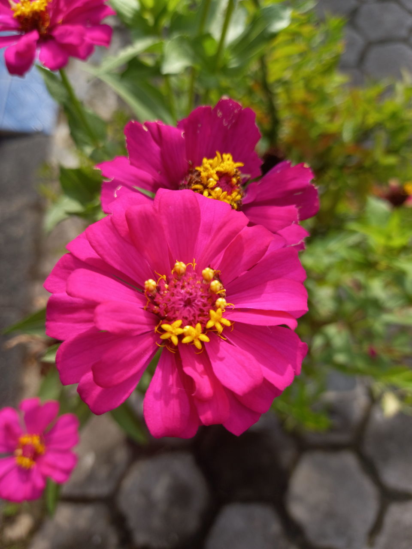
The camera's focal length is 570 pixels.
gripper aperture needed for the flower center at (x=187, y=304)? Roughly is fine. 1 in
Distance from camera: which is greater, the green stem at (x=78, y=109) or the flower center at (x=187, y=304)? the green stem
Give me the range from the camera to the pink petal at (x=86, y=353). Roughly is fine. 6 in
